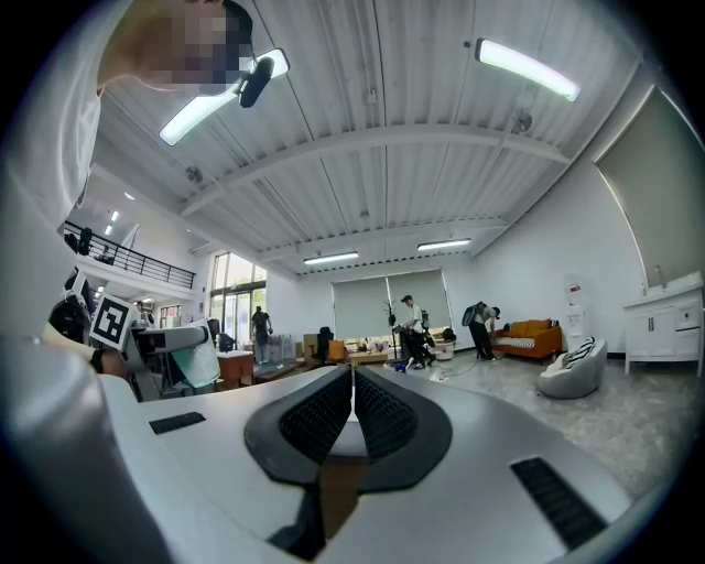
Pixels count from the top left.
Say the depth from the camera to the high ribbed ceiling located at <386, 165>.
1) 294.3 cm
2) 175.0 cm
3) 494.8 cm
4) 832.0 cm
2) 175.0 cm
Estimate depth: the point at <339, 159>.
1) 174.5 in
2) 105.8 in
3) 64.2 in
3) 64.2 in
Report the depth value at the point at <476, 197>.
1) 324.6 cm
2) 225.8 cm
2) 225.8 cm
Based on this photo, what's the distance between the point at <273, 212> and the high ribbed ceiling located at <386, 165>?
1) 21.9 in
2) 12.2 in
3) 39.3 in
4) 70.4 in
4) 70.4 in
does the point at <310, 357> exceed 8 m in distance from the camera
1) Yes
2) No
2) No
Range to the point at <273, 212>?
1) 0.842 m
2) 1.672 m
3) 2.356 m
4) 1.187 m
3) 2.356 m
